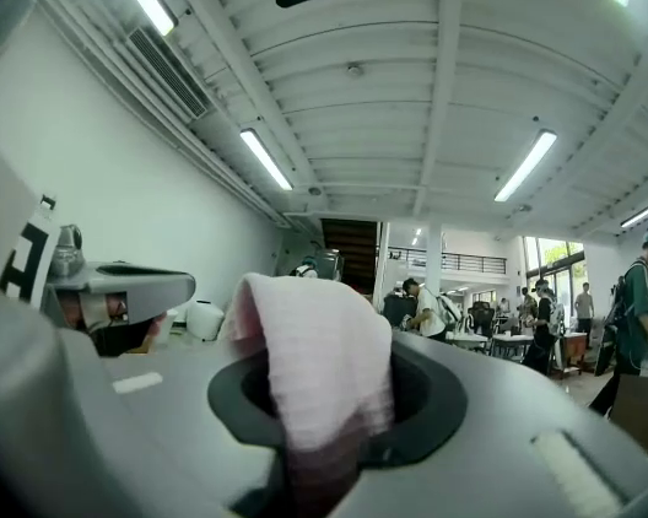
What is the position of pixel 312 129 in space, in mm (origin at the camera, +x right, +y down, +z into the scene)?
(-165, -1507, 1865)

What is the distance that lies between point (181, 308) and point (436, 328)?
3.560 m

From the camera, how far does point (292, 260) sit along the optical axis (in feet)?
15.976

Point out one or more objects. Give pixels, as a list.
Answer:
- cloth (314,352)

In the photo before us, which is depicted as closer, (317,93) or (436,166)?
(317,93)

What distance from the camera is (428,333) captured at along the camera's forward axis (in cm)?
195.8

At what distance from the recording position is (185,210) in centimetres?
242.0

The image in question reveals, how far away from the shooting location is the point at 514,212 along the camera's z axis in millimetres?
2192

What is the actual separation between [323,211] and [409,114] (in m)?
2.335

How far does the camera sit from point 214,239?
2.999 m

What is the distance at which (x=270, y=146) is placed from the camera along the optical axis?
227.4 centimetres

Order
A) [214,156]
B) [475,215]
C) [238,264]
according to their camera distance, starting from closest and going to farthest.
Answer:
[214,156] → [475,215] → [238,264]

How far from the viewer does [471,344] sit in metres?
2.112

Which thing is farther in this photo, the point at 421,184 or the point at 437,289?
the point at 437,289

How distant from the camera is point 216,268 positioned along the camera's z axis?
123.15 inches

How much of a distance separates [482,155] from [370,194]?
182.6 cm

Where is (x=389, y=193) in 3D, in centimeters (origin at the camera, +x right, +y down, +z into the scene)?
(107.6, -107.1, 279.6)

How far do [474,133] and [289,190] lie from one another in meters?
3.054
